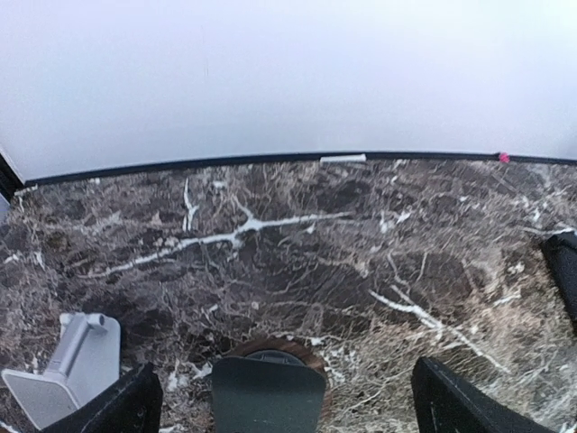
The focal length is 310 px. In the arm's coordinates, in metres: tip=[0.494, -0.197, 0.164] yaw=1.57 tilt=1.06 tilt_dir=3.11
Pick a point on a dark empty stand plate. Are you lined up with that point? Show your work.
Dark empty stand plate: pixel (267, 394)
Spot straight below the gripper: (282, 397)
Error right in the image ≈ -0.009 m
Error up in the image ≈ 0.002 m
Image right, in the arm's axes = (cos(yaw), sin(yaw)) = (cos(1.57), sin(1.57)) = (0.001, 1.000)
Image up, in the arm's axes = (-sin(yaw), cos(yaw)) = (-1.000, 0.001)
Move = error right × image right + error up × image up = -0.009 × (0.001, 1.000) + 0.002 × (-1.000, 0.001) = (-0.002, -0.009) m
New position = tip + move = (0.494, -0.197) + (-0.002, -0.009) = (0.492, -0.206) m
Length of the move = √((-0.002)² + (-0.009)²) = 0.009 m
Lined up (within 0.02 m)? 0.009 < 0.02, so yes
